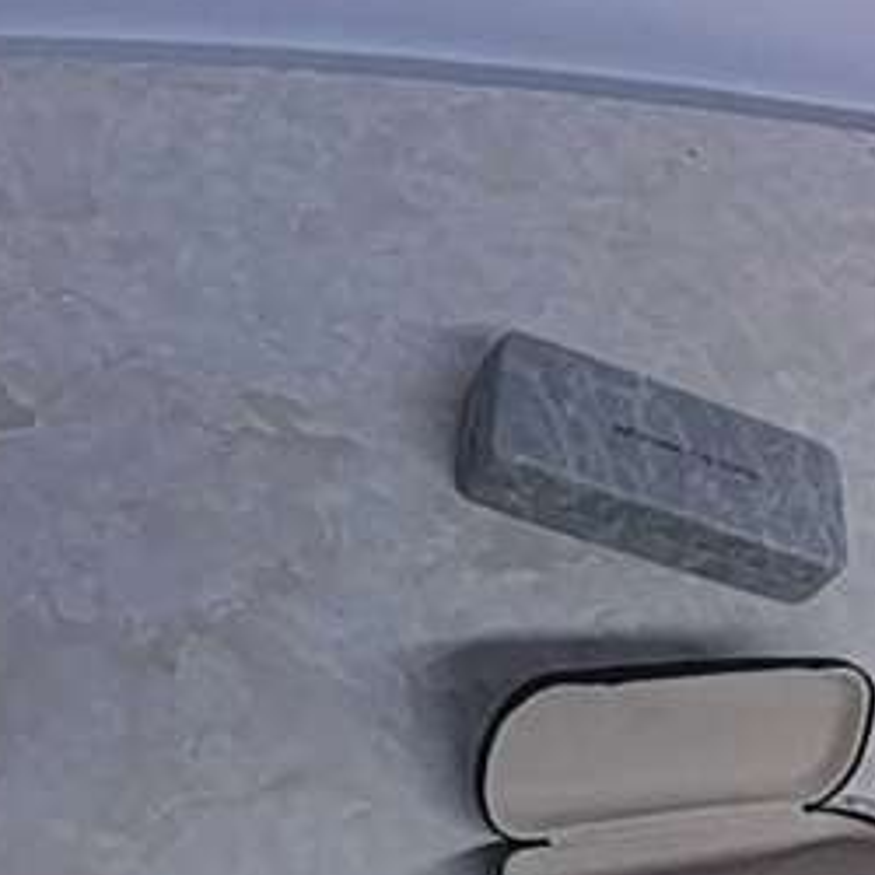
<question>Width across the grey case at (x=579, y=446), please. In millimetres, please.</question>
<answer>70</answer>
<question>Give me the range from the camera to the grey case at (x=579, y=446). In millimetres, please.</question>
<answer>465</answer>
